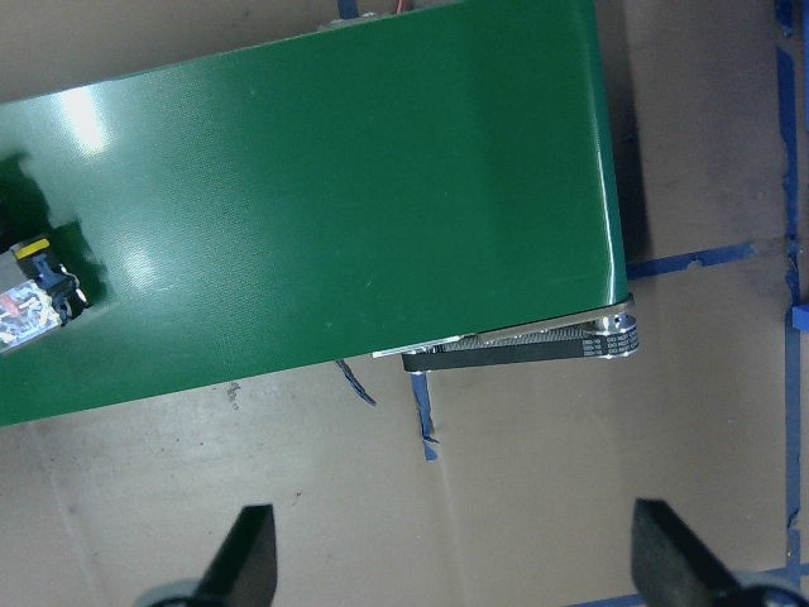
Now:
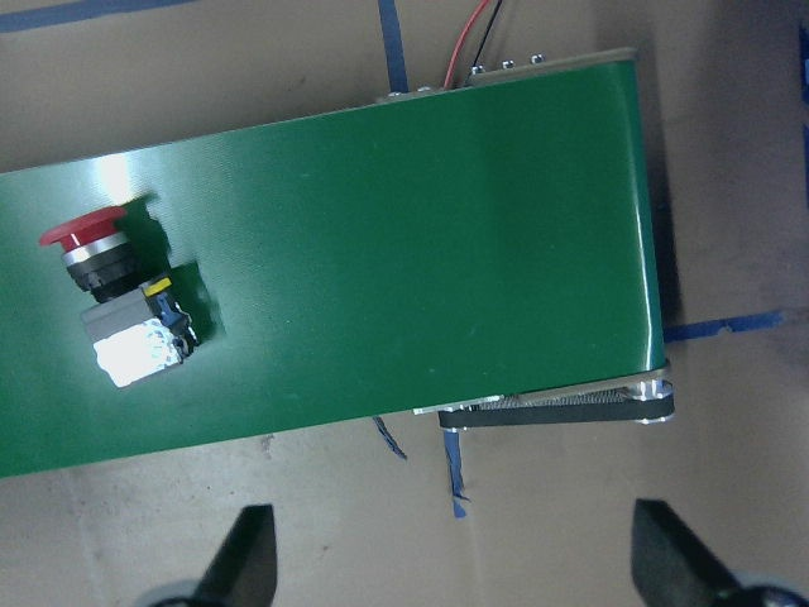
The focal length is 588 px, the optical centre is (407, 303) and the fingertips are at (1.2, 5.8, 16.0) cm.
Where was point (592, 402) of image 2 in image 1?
[555, 339]
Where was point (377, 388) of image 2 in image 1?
[333, 331]
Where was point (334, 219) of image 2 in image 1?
[282, 158]
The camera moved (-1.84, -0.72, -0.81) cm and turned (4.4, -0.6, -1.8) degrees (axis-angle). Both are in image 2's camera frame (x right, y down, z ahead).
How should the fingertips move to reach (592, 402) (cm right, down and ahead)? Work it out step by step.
Same point in image 1: (555, 339)
Lens distortion: small
Without the rotation = (555, 339) rotated by (-4.4, 0.6, 1.8) degrees = (561, 390)
Shift in x = 561 − 592 = -31 px
Pixels from centre = 561 − 407 = 154 px
Depth = (focal length × move right − pixels from centre × move ahead) / shift = (588 × (-1.84) − 154 × (-0.81)) / (-31) = (-1081.92 − (-124.74)) / (-31) = -957.18 / (-31) = 30.9 cm
Right of the camera = (x − centre x) × depth / focal length = (592 − 407) × 30.9 / 588 = 9.7 cm
Down from the camera = (y − centre y) × depth / focal length = (402 − 303) × 30.9 / 588 = 5.2 cm
From the fingertips = (right, down, depth) − fingertips = (9.7, 5.2, 30.9) − (1.2, 5.8, 16.0) = (8.5, -0.6, 14.9) cm
Would closing now pinch that exact spot? no
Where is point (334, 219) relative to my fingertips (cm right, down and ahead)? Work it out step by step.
Same point in image 1: (282, 158)
Lens distortion: small
Without the rotation = (282, 158) rotated by (-4.4, 0.6, 1.8) degrees = (294, 202)
Shift in x = 294 − 334 = -40 px
Pixels from centre = 294 − 407 = -113 px
Depth = (focal length × move right − pixels from centre × move ahead) / shift = (588 × (-1.84) − (-113) × (-0.81)) / (-40) = (-1081.92 − 91.53) / (-40) = -1173.45 / (-40) = 29.3 cm
Right of the camera = (x − centre x) × depth / focal length = (334 − 407) × 29.3 / 588 = -3.6 cm
Down from the camera = (y − centre y) × depth / focal length = (219 − 303) × 29.3 / 588 = -4.2 cm
From the fingertips = (right, down, depth) − fingertips = (-3.6, -4.2, 29.3) − (1.2, 5.8, 16.0) = (-4.8, -10.0, 13.3) cm
Would closing now pinch that exact spot? no
